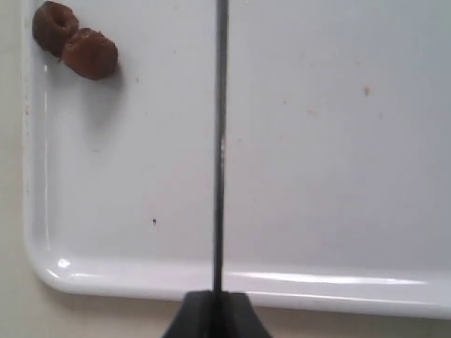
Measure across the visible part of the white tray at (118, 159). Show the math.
Real size ≈ 11.0 cm
Edges: (24, 149), (212, 149)
Apparent size = 212 - 24 = 188 px
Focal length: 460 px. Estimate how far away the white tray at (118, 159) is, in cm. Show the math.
Depth = focal length * real size / apparent size = 460 * 11.0 / 188 = 26.9 cm
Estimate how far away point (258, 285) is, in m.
0.234
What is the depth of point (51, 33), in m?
0.241
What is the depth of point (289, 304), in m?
0.228
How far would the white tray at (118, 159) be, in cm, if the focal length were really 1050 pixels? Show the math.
Depth = focal length * real size / apparent size = 1050 * 11.0 / 188 = 61.4 cm
